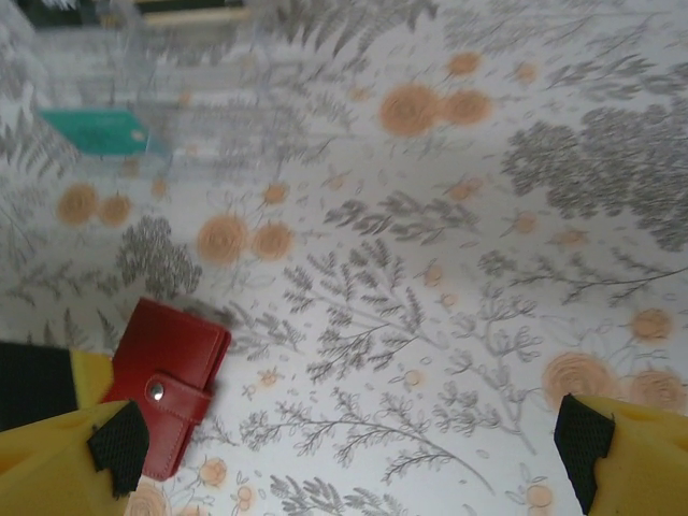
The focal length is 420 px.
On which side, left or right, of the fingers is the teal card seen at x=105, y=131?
Left
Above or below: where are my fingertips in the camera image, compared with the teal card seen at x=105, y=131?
Below
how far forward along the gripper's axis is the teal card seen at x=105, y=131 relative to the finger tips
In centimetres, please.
About 27.6 cm
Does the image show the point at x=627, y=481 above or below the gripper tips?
Below
